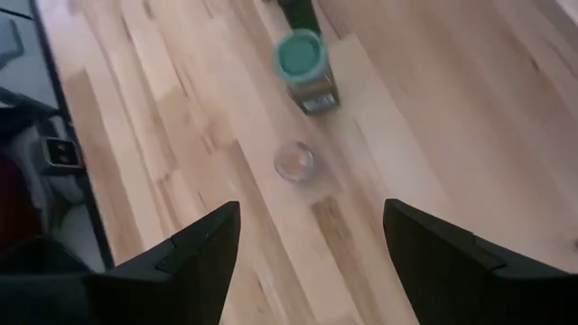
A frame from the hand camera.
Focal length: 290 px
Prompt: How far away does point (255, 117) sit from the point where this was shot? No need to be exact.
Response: About 36 centimetres.

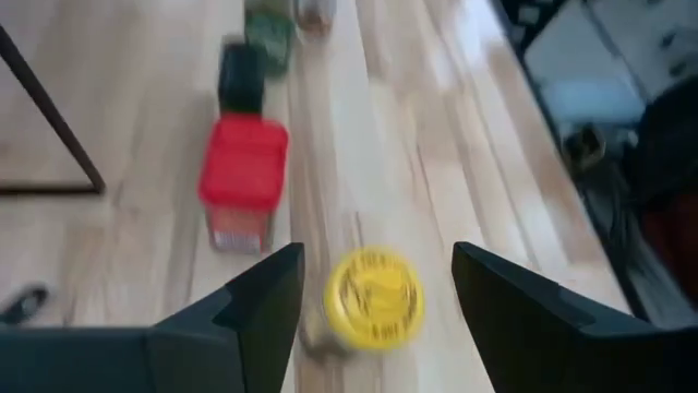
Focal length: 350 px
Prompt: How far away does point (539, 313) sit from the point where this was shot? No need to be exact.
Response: About 7 centimetres.

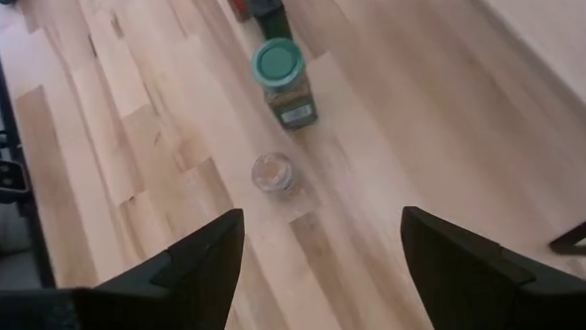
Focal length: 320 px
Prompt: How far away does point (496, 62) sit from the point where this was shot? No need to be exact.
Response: About 34 centimetres.

